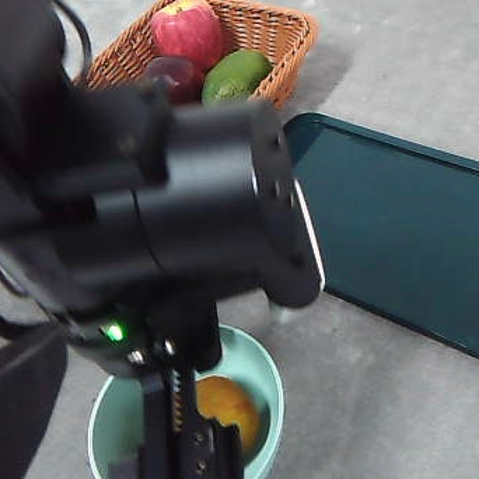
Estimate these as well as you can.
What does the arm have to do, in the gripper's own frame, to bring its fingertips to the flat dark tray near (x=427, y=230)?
Right: 10.2 cm, down: 14.0 cm, forward: 34.9 cm.
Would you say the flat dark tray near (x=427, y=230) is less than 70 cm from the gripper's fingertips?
Yes.
